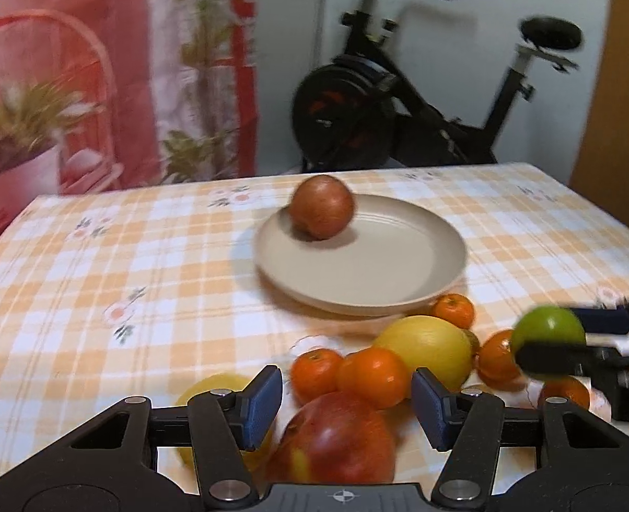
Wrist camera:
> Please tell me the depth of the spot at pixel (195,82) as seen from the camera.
Roughly 83.9 centimetres.
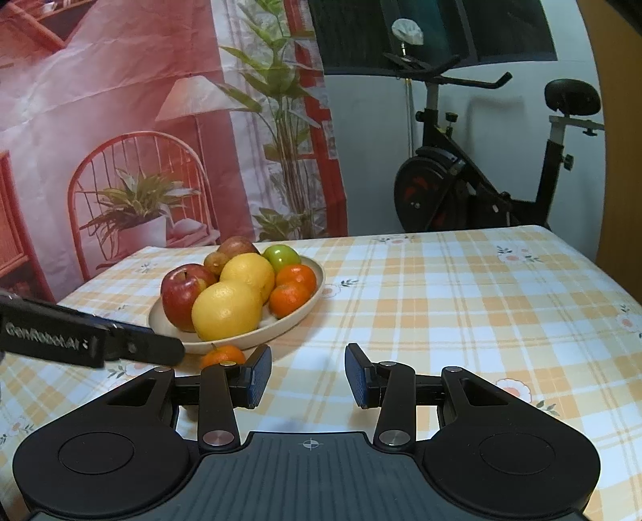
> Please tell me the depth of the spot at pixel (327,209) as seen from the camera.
Roughly 105.9 centimetres.
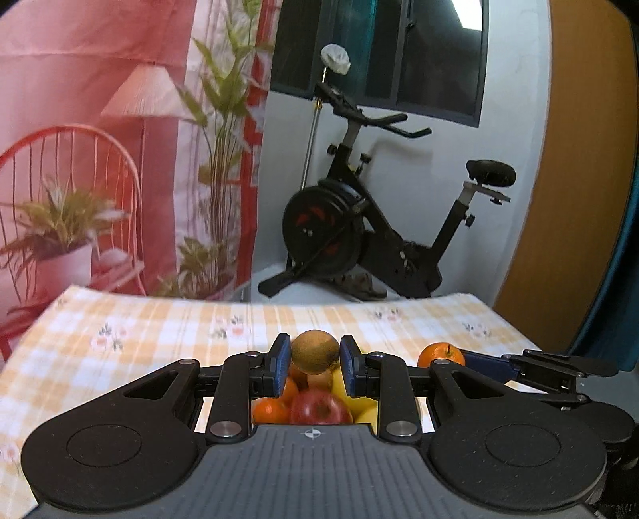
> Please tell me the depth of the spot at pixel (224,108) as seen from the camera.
Roughly 73.9 centimetres.
